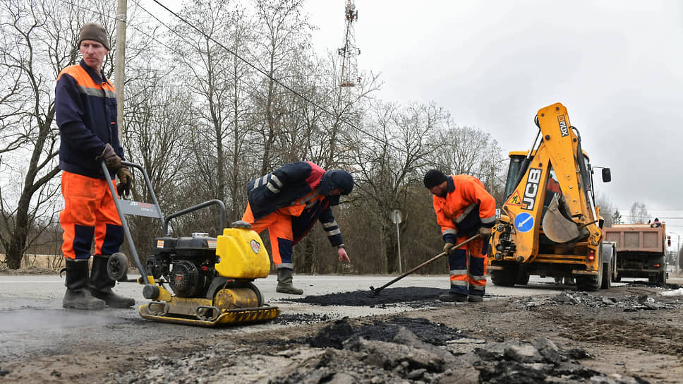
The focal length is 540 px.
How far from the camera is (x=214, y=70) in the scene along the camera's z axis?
19891 millimetres

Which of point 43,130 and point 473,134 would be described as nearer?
point 43,130

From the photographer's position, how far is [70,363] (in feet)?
8.26

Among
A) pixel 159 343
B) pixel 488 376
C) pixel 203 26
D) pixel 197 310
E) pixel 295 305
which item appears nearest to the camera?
pixel 488 376

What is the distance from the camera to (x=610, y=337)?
3982mm

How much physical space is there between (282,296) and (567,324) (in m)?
3.24

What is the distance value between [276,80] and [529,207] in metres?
12.7

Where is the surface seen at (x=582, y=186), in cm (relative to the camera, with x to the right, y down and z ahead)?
(437, -11, 988)

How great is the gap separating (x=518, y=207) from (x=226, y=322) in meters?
7.59

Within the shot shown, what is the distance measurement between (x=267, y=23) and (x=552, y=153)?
13979mm

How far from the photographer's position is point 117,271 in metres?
4.15

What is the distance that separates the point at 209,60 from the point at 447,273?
752 inches

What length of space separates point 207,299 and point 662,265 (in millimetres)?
18234

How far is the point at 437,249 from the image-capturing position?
1305 inches

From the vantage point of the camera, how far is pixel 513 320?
4.94 m

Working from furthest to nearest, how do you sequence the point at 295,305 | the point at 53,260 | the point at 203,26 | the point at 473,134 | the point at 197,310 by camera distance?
the point at 473,134 → the point at 203,26 → the point at 53,260 → the point at 295,305 → the point at 197,310

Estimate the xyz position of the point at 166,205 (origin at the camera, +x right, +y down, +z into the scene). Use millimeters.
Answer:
(-6155, 483, 19109)

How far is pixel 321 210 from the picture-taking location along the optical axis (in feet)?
22.8

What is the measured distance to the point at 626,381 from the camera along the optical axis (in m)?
2.34

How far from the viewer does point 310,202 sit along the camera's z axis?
6668 millimetres

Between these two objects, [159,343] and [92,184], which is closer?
[159,343]

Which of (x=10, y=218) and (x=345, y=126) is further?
(x=345, y=126)

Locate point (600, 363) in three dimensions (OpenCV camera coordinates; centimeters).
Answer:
(140, 92, 294)
